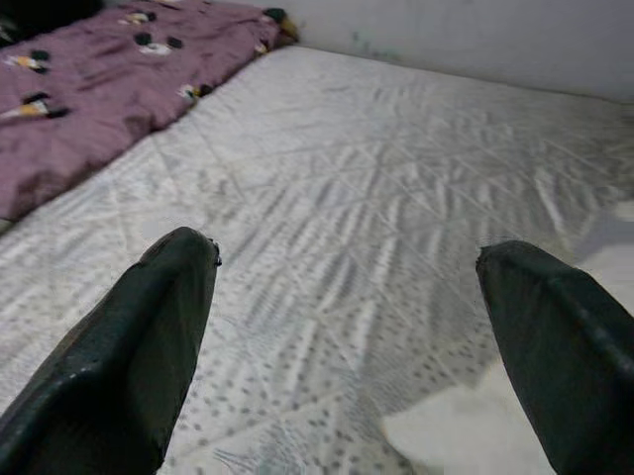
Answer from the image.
What's the camera depth reading for the spot at pixel (220, 85)?
1039 millimeters
Is it the case that the spot at pixel (485, 348) lies farther from the camera than the spot at pixel (572, 320)? True or false?
true
If I'm looking through this camera, how far away is the spot at pixel (297, 275)?
555 millimeters
